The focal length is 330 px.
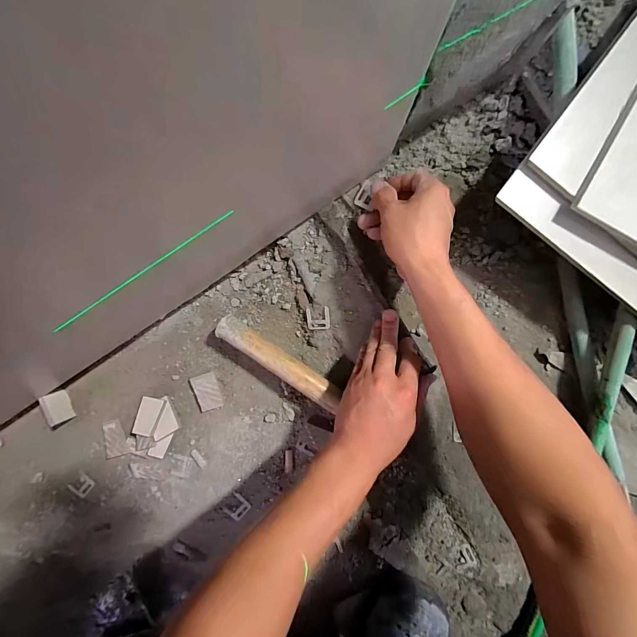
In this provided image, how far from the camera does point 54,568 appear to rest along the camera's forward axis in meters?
0.48

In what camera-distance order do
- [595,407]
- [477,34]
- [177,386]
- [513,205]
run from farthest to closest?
[177,386] > [595,407] > [513,205] > [477,34]

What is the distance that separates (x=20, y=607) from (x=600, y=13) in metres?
1.06

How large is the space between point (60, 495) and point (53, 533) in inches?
2.20

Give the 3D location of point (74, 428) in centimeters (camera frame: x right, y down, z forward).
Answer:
(-34.1, 15.4, 45.8)

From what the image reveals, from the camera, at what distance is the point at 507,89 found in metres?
0.37

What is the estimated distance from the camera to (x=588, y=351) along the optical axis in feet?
1.25

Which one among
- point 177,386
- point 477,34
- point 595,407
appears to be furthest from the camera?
point 177,386

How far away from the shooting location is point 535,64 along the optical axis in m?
0.34

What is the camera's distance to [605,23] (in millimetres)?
336

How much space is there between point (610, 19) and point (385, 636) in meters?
0.76

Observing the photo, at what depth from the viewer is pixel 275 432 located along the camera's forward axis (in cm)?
45.8

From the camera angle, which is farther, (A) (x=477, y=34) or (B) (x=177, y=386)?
(B) (x=177, y=386)

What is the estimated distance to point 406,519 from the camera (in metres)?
0.46

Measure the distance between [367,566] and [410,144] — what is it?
56.4cm

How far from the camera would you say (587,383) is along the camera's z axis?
15.32 inches

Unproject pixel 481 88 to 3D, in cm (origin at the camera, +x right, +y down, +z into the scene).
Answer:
(18.3, -25.8, 36.8)

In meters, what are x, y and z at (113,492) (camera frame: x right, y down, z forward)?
(-0.289, 0.246, 0.462)

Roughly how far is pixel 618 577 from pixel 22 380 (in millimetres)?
592

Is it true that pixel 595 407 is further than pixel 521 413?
Yes

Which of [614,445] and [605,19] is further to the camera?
[614,445]

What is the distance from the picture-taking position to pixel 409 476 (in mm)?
444

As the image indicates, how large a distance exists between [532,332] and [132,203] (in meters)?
0.63
